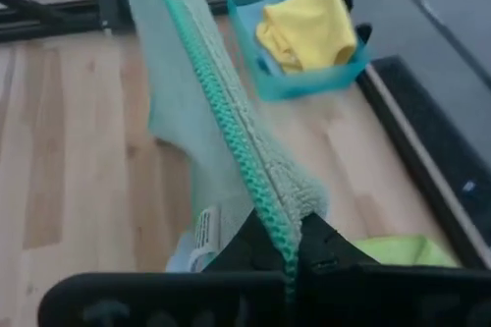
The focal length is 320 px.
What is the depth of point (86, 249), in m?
0.40
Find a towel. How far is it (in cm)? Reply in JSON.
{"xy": [305, 32], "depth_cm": 57.0}
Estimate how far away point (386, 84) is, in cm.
92.4
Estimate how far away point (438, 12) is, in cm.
207.4
